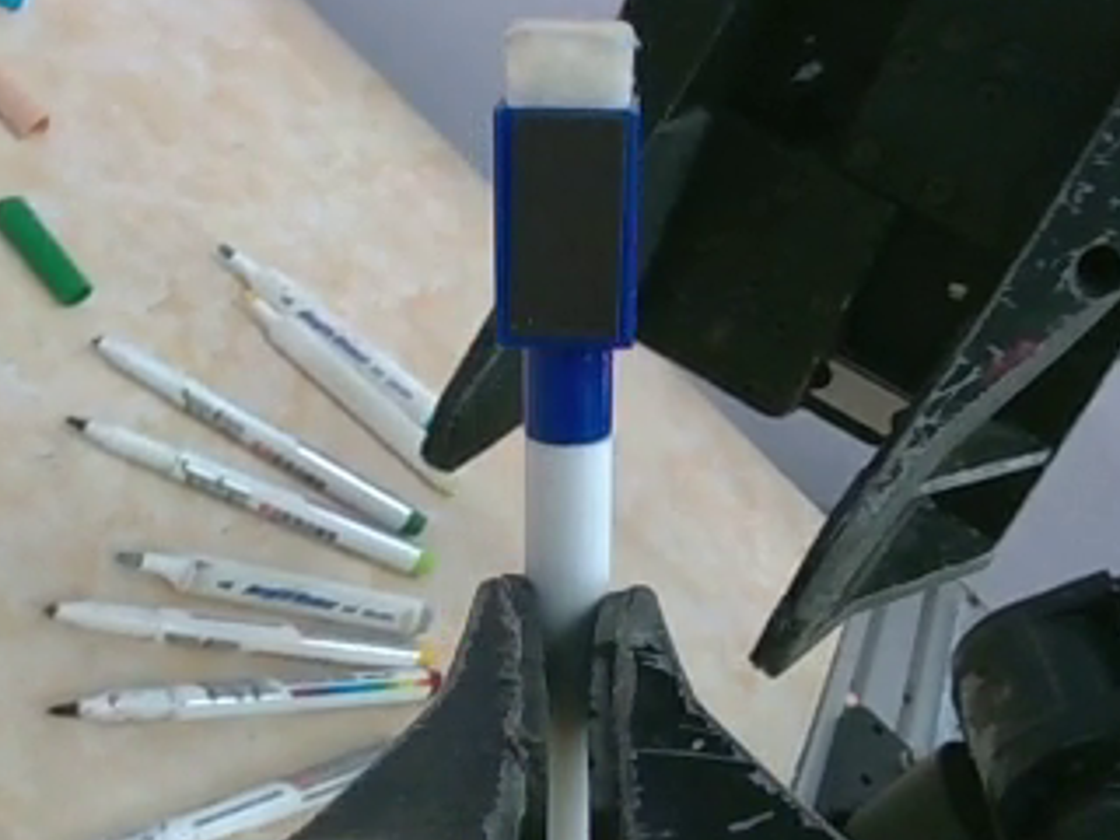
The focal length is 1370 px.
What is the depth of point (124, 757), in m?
0.356
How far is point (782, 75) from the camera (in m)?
0.254
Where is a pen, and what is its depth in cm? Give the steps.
Position in the image: (267, 442)
Edges: (100, 341), (415, 530)
Apparent size = √((415 − 100)² + (530 − 341)²) = 367 px
Real size ≈ 12.5 cm
Distance from the camera = focal length × real size / apparent size = 1370 × 12.5 / 367 = 46.7 cm
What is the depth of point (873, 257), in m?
0.253
